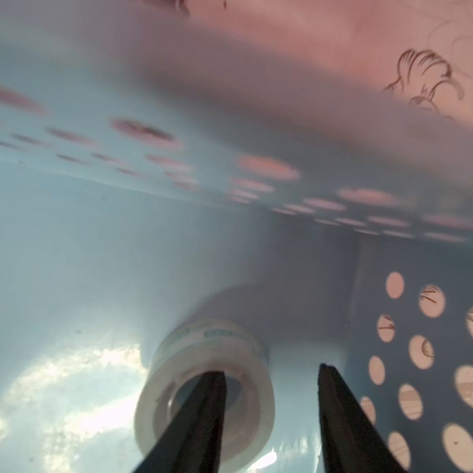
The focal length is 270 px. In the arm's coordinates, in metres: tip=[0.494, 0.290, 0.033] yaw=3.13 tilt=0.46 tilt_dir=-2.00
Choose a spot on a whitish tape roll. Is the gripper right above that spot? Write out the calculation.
Whitish tape roll: at (187, 348)
Spot straight below the gripper: (267, 365)
Gap right in the picture ≈ -0.029 m
Gap up in the picture ≈ 0.017 m
Picture right, in the arm's axes = (cos(yaw), sin(yaw)) = (cos(3.13), sin(3.13)) = (-1.000, 0.012)
Picture up, in the arm's axes = (-sin(yaw), cos(yaw)) = (-0.012, -1.000)
Move = gap right × picture right + gap up × picture up = -0.029 × (-1.000, 0.012) + 0.017 × (-0.012, -1.000) = (0.029, -0.017) m
Goal = tip + move = (0.494, 0.290) + (0.029, -0.017) = (0.523, 0.273) m
Distance to move = √(0.029² + (-0.017)²) = 0.034 m
Lined up (within 0.02 m)? 0.034 ≥ 0.02, so no
